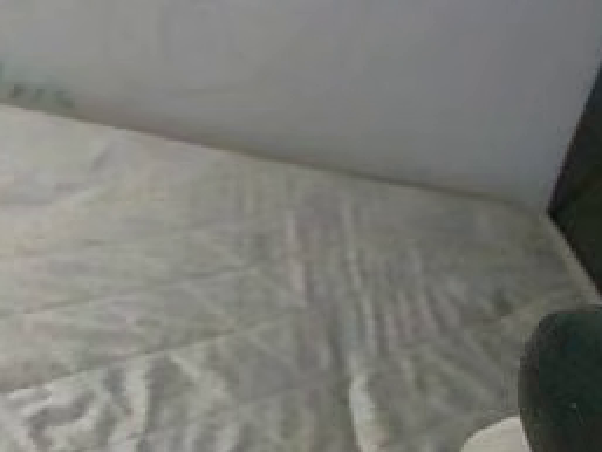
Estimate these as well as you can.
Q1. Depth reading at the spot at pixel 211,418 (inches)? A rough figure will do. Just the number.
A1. 29

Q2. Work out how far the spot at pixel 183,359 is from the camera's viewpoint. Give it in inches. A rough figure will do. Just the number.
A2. 32

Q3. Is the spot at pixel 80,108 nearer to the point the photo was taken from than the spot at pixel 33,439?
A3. no

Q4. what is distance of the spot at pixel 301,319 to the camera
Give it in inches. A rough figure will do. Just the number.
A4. 36

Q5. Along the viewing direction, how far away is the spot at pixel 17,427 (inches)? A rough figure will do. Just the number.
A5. 27

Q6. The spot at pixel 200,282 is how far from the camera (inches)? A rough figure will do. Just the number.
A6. 37

